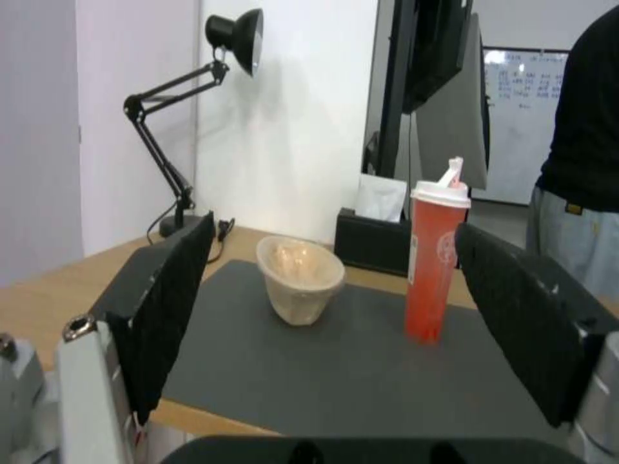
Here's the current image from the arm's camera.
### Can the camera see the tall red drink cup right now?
yes

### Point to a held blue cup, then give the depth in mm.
I don't see the held blue cup anywhere in the frame.

